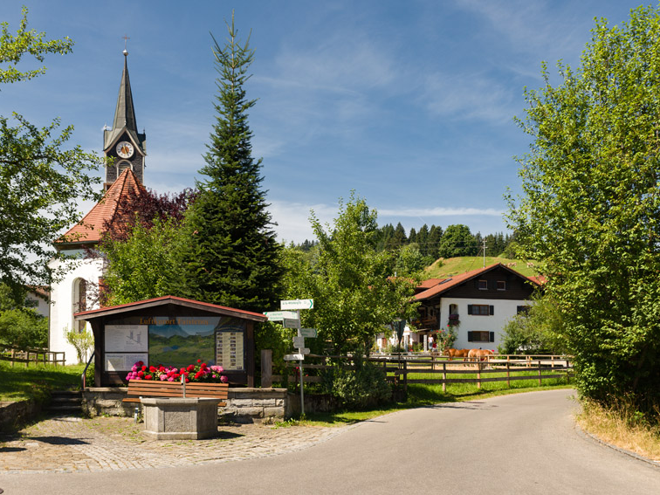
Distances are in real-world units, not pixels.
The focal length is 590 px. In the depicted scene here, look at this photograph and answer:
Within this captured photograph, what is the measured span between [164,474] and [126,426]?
5.34 m

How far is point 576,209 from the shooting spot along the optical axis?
1444 centimetres

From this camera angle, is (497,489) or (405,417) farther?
(405,417)

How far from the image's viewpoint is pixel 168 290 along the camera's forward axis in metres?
20.4

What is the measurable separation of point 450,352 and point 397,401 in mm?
24769

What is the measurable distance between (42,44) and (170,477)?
14.7 m

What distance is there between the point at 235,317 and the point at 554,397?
15.3 m

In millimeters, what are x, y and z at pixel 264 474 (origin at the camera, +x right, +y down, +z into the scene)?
(-1013, 3489, 9062)

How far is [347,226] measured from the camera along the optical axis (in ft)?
75.5

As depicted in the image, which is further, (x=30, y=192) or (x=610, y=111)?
(x=30, y=192)

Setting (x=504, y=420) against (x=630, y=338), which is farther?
(x=504, y=420)

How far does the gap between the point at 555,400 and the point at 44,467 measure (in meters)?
19.4

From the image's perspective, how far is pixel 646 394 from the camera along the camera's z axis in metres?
15.3

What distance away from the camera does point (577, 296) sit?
14.1 m

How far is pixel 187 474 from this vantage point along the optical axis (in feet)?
29.6

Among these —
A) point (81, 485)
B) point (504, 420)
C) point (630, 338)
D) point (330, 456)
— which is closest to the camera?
point (81, 485)

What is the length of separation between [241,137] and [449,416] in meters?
11.8

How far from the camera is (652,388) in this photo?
15406 mm

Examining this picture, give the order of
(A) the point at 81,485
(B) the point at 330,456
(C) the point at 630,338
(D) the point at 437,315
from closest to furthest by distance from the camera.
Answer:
(A) the point at 81,485 → (B) the point at 330,456 → (C) the point at 630,338 → (D) the point at 437,315

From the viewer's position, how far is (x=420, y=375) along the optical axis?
3061 centimetres

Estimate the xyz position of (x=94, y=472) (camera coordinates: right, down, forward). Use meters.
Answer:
(-3.60, 3.44, 9.03)

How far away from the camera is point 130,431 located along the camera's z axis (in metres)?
13.1

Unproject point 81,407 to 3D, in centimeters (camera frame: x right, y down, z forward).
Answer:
(-643, 414, 1530)
